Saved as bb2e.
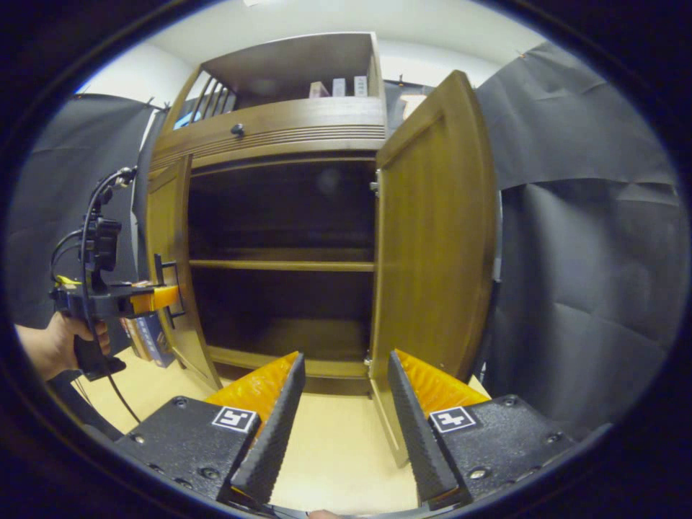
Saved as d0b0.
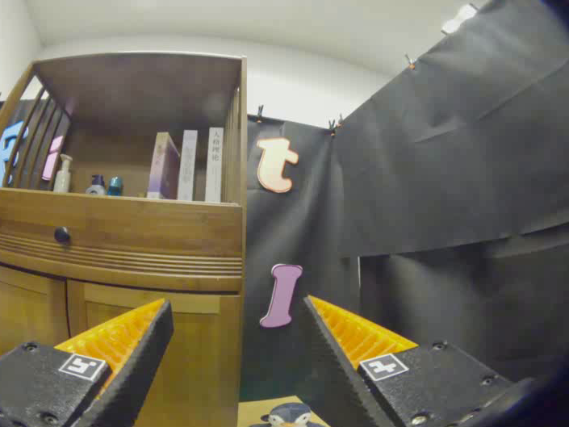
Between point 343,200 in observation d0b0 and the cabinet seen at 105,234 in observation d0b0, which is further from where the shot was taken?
point 343,200 in observation d0b0

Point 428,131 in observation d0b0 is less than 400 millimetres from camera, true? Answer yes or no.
no

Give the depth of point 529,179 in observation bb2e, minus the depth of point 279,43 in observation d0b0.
-1453 millimetres

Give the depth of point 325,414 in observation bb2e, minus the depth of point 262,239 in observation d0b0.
-480 millimetres

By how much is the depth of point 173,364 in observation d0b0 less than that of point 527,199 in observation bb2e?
248 millimetres

